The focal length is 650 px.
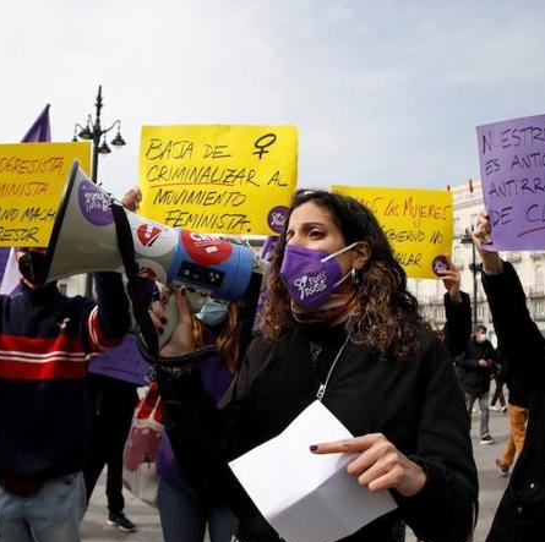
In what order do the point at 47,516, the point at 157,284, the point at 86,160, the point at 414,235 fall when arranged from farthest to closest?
1. the point at 414,235
2. the point at 86,160
3. the point at 47,516
4. the point at 157,284

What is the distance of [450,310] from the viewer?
360 centimetres

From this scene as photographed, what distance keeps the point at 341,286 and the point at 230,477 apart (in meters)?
0.59

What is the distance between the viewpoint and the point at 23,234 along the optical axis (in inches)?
143

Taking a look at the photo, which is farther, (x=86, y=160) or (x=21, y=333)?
(x=86, y=160)

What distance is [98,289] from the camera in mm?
2310

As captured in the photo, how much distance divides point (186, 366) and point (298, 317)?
1.22 ft

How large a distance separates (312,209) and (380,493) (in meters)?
0.79

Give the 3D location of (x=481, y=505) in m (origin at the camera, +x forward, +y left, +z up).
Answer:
(6.57, -2.02, -2.29)

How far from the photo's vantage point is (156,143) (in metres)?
4.49

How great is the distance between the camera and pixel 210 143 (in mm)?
4421

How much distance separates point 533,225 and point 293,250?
216 centimetres

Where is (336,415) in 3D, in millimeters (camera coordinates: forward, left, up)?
(1601, -152, -351)

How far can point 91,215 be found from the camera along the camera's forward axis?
5.73 ft

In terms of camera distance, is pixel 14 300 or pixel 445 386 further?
pixel 14 300

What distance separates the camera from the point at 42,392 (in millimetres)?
2978

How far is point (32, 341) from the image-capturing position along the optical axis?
10.00 ft

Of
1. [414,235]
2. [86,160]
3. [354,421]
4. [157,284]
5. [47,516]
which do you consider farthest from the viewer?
[414,235]

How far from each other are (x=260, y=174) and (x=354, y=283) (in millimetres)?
2634

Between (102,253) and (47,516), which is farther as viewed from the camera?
(47,516)

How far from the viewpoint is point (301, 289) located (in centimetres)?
174

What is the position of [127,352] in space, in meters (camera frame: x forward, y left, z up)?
(4.35, 0.99, -0.56)

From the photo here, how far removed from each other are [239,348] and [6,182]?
6.35 ft
